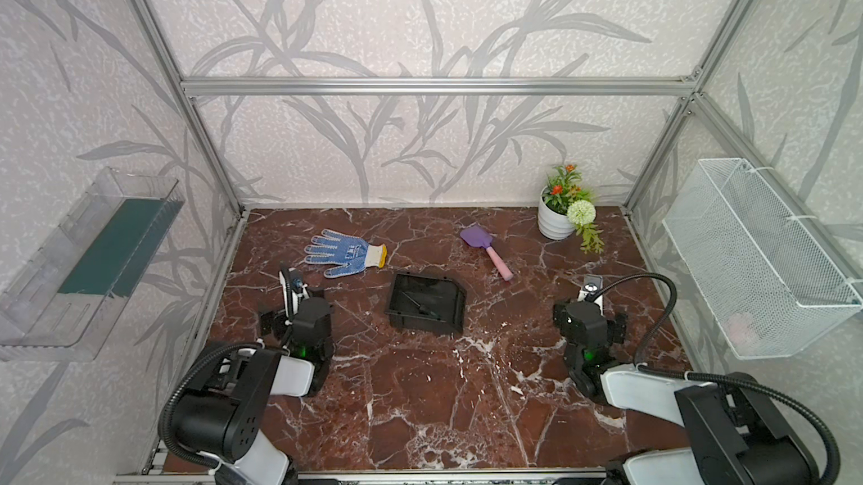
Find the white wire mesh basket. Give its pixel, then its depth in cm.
(772, 290), 64.3 cm
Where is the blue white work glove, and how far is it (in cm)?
(348, 255), 111.7 cm
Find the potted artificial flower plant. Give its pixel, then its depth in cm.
(568, 208), 103.6 cm
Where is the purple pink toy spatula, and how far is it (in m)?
(473, 234), 1.169 m
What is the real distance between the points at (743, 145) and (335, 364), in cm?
96.6
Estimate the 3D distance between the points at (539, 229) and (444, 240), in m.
0.272
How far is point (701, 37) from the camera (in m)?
0.902
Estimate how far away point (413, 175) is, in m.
1.195
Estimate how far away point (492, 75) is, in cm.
97.0
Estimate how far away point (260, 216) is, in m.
1.214
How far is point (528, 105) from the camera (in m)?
1.037
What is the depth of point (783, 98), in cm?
77.0
